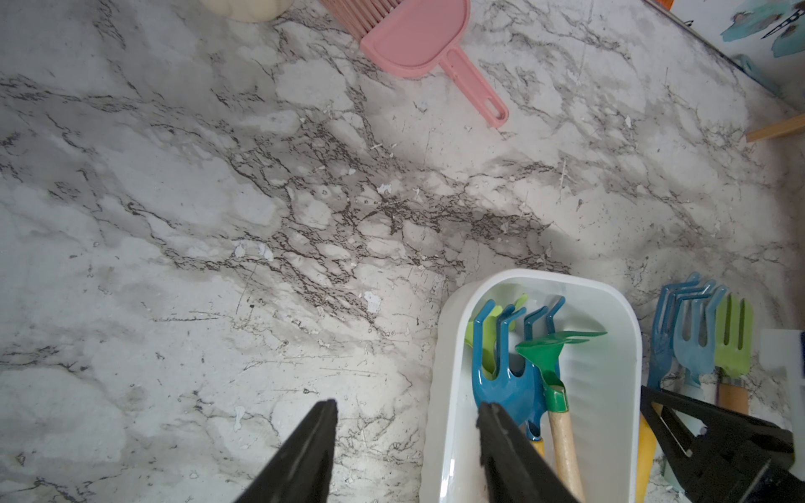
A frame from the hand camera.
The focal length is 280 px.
**In the camera image, does the wooden handle at 560,418 fail to be on the gripper's right?**
no

**If this photo were flipped left-to-right, would the ridged pink dustpan at 409,34 be to the right or left of the wooden handle at 560,418?**
right

**Sweeping your gaze down the frame from its upper edge, which would you notice first, the wooden handle at 560,418 or the ridged pink dustpan at 409,34?**
the ridged pink dustpan

**For a loop over y counting up from 0 in top-left-origin pixel coordinates, which is reached first, the ridged pink dustpan at 409,34 or the wooden handle at 560,418?**
the ridged pink dustpan

